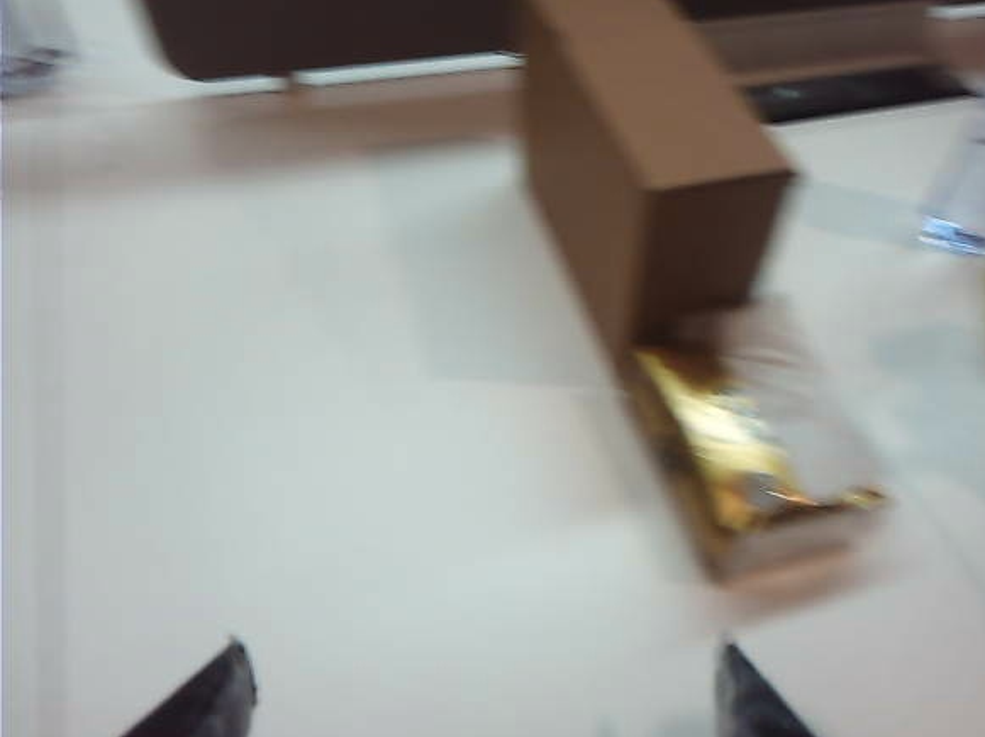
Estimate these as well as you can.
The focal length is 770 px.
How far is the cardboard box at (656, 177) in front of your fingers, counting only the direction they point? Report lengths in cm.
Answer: Approx. 33.6 centimetres.
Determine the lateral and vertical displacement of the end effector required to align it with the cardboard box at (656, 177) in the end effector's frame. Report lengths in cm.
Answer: 5.8 centimetres right, 3.0 centimetres down.
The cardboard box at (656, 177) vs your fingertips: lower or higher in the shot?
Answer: Higher.
